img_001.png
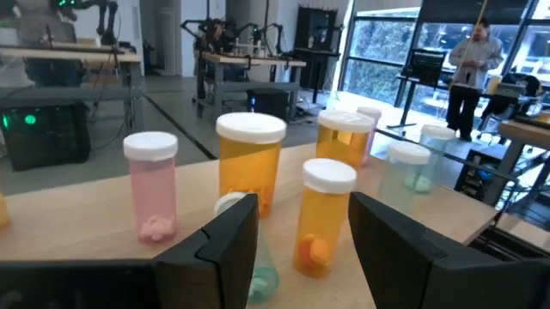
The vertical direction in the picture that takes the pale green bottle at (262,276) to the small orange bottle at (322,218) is up.
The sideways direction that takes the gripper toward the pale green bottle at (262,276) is left.
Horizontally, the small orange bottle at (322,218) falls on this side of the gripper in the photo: right
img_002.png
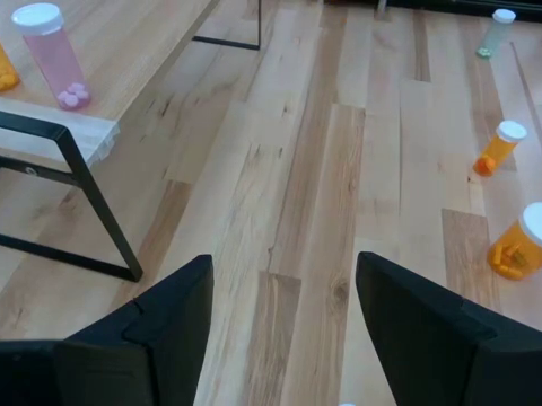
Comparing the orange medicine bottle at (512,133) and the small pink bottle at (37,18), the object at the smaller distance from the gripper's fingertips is the small pink bottle.
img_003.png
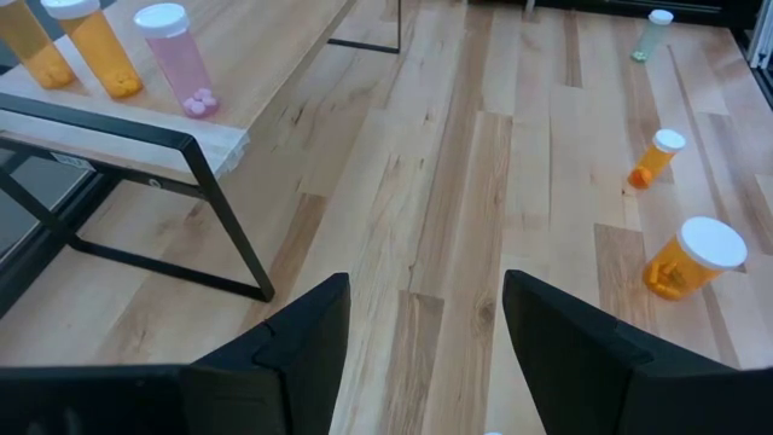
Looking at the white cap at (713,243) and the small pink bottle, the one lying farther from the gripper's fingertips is the white cap.
